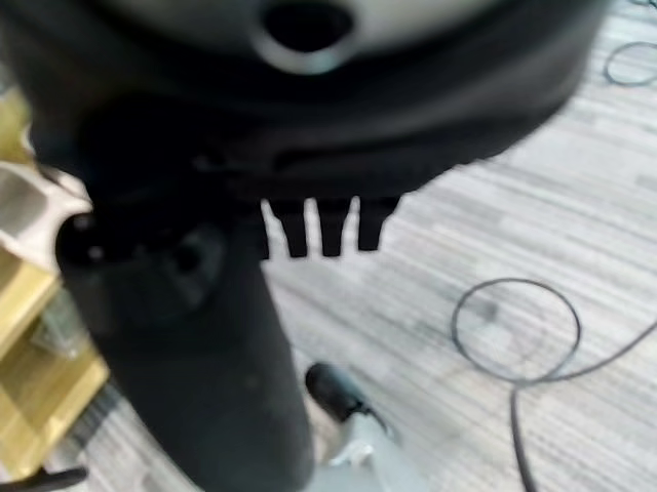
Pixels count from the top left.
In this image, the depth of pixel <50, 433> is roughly 48.3 cm.
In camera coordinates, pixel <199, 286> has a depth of 6.1 cm.
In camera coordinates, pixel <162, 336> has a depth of 6.2 cm.
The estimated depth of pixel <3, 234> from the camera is 34.4 cm.
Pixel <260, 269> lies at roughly 7.8 cm from the camera.
